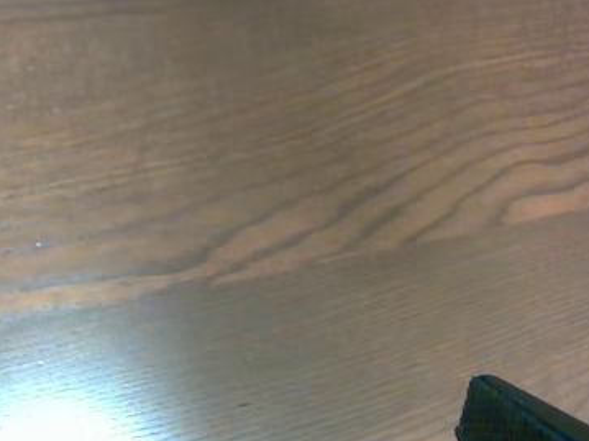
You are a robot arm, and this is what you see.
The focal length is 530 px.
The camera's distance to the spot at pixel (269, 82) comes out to 0.376 m.
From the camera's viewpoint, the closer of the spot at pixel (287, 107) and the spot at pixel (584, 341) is the spot at pixel (287, 107).
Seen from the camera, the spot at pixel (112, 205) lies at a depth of 0.343 m.
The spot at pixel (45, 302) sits 0.330 m from the camera.
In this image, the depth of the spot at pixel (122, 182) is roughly 0.345 m.
